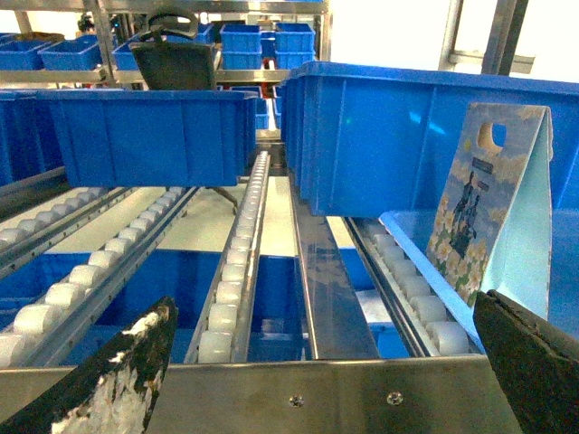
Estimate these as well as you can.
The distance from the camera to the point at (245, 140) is 29.2 in.
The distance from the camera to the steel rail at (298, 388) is 7.7 in.
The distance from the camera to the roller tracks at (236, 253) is 15.9 in.
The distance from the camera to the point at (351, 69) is 14.7 in.
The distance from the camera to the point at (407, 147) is 16.3 in.
